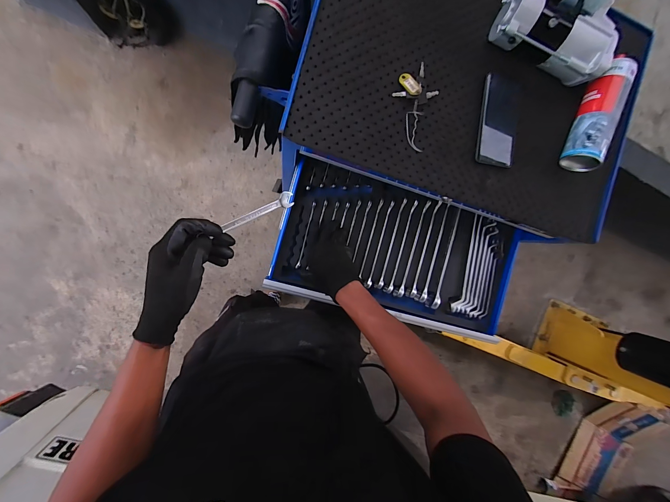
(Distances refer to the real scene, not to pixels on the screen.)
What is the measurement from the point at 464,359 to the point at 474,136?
5.258 ft

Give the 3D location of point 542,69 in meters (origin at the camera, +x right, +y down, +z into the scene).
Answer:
(0.391, -0.342, 0.532)

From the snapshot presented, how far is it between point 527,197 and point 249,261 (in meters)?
1.200

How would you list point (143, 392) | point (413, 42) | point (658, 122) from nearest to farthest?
point (143, 392) → point (413, 42) → point (658, 122)

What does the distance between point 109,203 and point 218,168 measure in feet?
1.647

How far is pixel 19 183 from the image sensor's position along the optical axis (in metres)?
1.241

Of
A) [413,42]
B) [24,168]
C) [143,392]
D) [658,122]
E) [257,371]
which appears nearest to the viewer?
[143,392]

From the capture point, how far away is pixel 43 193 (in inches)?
48.93

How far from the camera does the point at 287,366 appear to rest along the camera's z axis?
1.552 feet

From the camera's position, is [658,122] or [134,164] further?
[658,122]

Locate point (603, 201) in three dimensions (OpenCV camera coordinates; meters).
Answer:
(0.567, -0.105, 0.596)

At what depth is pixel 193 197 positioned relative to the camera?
1344 millimetres

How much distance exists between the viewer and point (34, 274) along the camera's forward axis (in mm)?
1226

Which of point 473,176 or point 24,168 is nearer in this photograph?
point 473,176

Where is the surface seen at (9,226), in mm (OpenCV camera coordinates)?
(-1413, -108, 1229)

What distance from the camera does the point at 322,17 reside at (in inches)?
18.59

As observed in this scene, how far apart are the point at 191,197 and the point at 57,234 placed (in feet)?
1.907

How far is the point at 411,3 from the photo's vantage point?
50.2 centimetres

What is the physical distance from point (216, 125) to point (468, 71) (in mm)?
1185

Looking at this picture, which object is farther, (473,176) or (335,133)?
(473,176)

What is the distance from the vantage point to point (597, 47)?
48.1 cm

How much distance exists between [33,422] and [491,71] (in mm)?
1276

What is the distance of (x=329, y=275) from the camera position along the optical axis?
582 millimetres
